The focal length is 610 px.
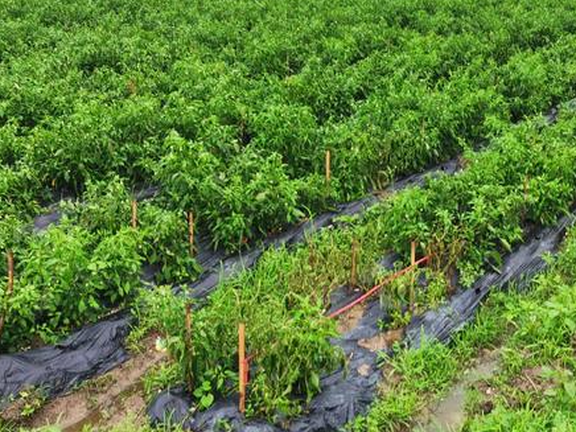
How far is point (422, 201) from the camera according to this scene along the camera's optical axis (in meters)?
7.05

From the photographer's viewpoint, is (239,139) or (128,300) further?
(239,139)

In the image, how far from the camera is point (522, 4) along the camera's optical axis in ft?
66.8

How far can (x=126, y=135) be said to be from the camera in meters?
9.43

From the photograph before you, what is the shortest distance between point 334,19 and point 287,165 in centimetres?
1110

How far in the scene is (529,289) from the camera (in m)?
6.57

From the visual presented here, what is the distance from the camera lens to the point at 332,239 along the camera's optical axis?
7.28 m

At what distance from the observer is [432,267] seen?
6782 mm

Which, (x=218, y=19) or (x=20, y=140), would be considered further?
(x=218, y=19)

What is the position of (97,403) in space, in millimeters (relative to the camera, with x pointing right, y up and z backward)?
(-1589, -1580, -5626)

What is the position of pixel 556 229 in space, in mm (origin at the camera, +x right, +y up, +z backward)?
(3436, -177, -7505)

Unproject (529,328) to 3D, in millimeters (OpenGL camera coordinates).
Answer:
(2317, -1082, -5732)

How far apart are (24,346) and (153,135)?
170 inches

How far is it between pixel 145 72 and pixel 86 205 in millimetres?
6183

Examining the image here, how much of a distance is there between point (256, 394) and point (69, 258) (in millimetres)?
2387

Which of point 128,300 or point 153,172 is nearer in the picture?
point 128,300

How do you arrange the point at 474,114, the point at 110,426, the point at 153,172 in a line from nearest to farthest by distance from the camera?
1. the point at 110,426
2. the point at 153,172
3. the point at 474,114

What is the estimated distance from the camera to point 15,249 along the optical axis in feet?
21.3

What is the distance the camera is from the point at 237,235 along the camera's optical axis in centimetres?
749

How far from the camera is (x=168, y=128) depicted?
384 inches

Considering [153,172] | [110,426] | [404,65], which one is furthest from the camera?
[404,65]

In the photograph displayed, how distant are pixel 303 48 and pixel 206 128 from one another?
647cm

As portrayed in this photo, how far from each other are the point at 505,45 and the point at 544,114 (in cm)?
435
